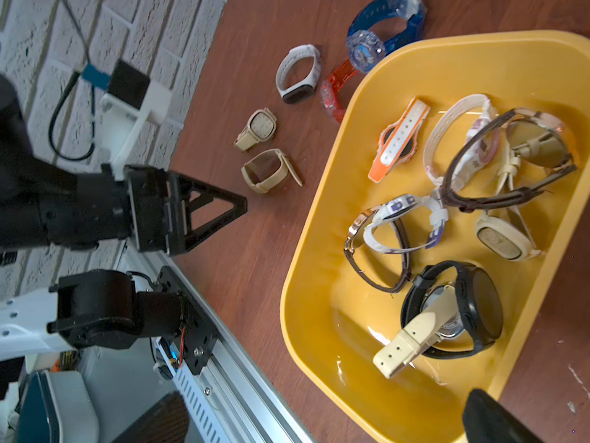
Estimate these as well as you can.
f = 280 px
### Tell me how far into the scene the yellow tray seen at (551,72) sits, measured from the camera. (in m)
~0.165 metres

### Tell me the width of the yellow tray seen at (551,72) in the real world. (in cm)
~16.7 centimetres

